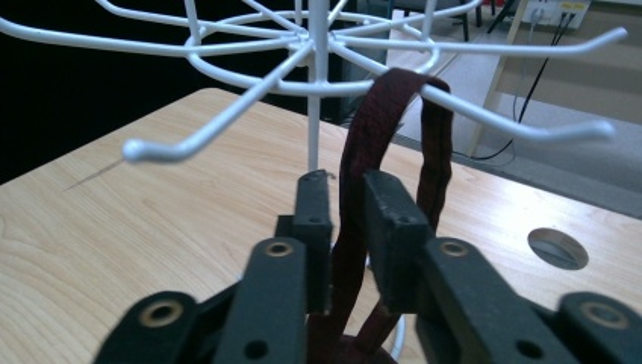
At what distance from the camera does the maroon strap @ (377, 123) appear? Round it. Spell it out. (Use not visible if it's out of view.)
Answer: Three inches
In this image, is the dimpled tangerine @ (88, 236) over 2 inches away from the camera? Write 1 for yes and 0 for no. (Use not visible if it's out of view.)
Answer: not visible
